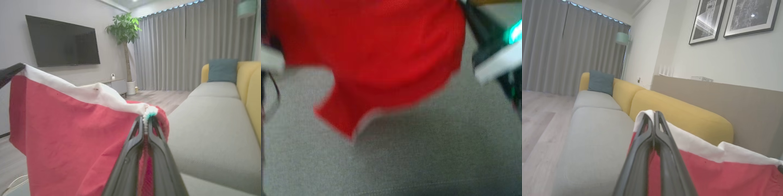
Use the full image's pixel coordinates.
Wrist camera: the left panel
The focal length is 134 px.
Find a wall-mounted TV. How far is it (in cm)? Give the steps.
Location: (62, 40)
Opposite edges: (61, 21), (64, 66)
Apparent span = sqrt((64 - 61)^2 + (66 - 21)^2) = 45 px
True span: about 73.9 cm
Distance from the camera = focal length * true span / apparent span = 134 * 73.9 / 45 = 220.1 cm
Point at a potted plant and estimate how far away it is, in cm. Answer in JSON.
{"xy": [124, 27], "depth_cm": 311.2}
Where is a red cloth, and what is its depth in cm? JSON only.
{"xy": [74, 141], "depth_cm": 17.8}
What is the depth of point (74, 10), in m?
2.408
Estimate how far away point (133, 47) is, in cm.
405.3
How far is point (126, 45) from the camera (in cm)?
358.2
